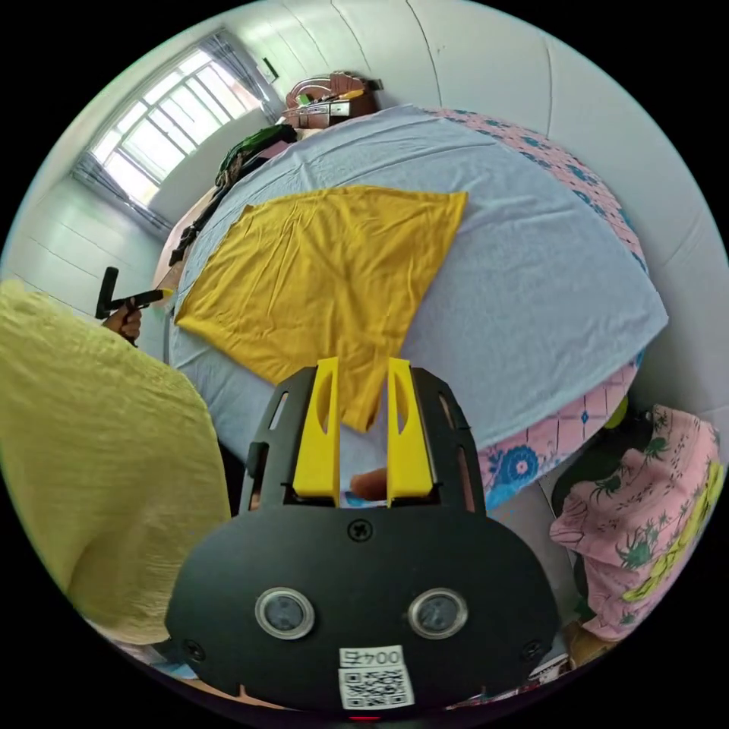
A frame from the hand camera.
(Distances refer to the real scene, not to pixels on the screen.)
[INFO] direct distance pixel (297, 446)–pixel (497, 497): 25.8 centimeters.
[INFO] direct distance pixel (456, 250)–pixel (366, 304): 16.2 centimeters.
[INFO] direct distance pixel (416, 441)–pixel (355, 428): 18.8 centimeters.
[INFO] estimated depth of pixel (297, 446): 7.1 centimeters.
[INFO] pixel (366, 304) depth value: 28.9 centimeters.
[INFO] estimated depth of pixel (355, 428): 25.2 centimeters.
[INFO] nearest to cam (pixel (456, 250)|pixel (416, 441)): Pixel (416, 441).
